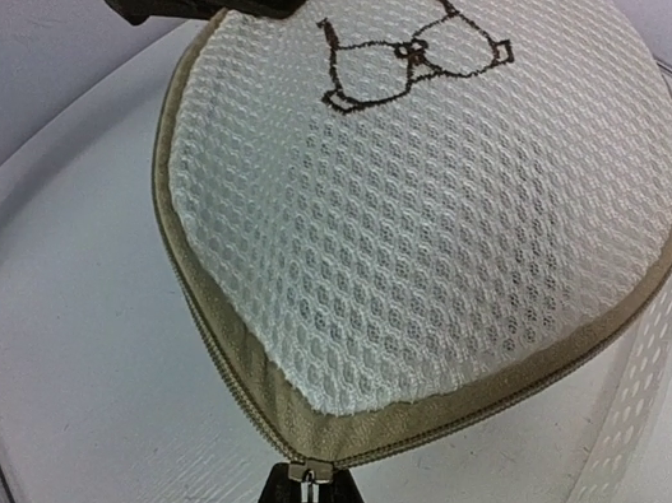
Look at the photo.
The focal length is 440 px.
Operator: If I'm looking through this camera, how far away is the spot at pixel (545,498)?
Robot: Approx. 20.1 cm.
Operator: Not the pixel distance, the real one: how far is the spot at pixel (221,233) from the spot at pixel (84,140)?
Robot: Approx. 43.3 cm.
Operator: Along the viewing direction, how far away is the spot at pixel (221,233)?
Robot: Approx. 9.5 cm.
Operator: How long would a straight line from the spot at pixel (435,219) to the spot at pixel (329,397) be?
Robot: Approx. 4.2 cm.
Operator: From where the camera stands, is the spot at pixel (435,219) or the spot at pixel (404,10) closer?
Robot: The spot at pixel (435,219).
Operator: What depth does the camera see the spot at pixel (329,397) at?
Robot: Approx. 7.9 cm.
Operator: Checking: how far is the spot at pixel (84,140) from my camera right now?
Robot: Approx. 42.4 cm.
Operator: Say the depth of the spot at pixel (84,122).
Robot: Approx. 44.3 cm.
